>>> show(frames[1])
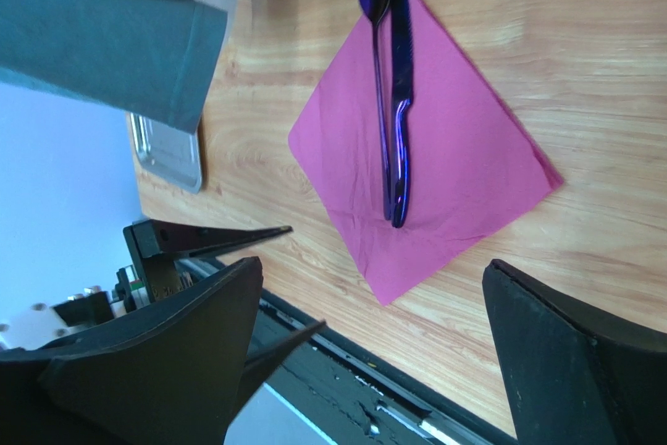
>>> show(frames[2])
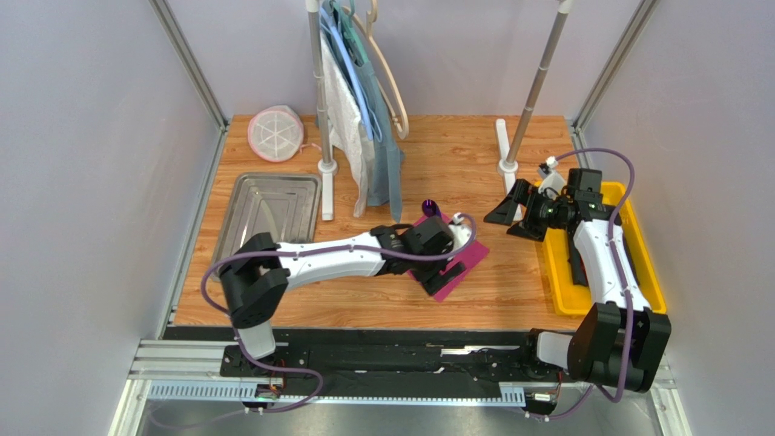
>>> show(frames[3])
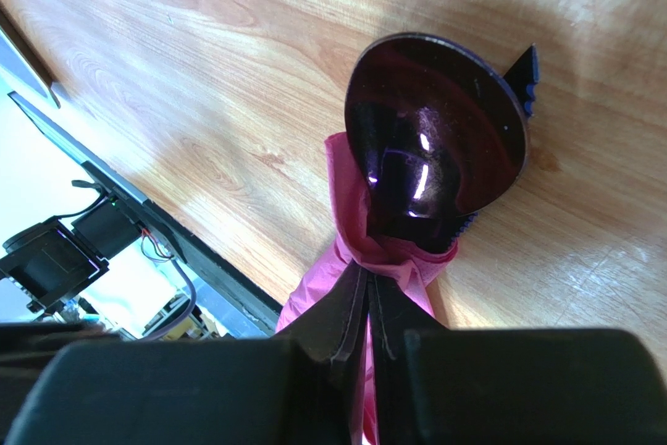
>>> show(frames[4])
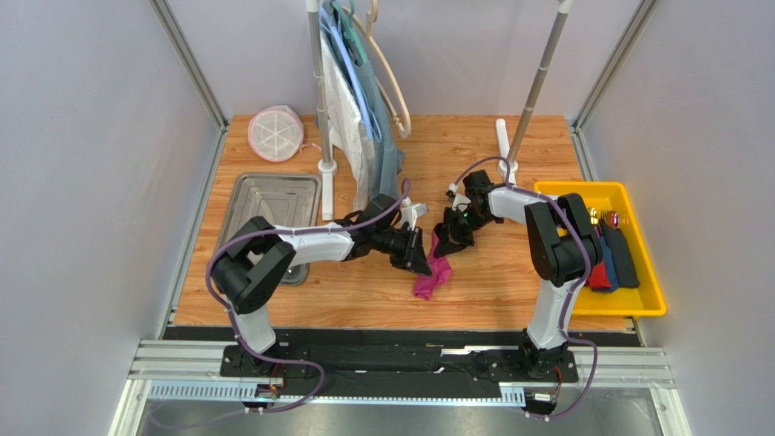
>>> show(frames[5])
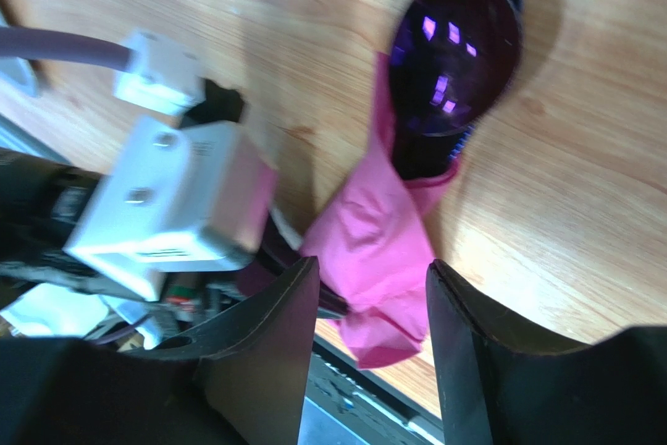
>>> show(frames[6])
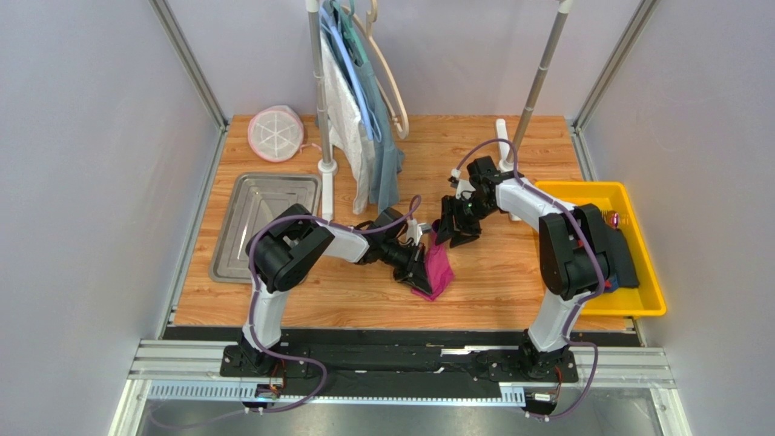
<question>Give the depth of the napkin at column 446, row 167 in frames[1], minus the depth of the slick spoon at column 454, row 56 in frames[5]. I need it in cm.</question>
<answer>18.5 centimeters</answer>
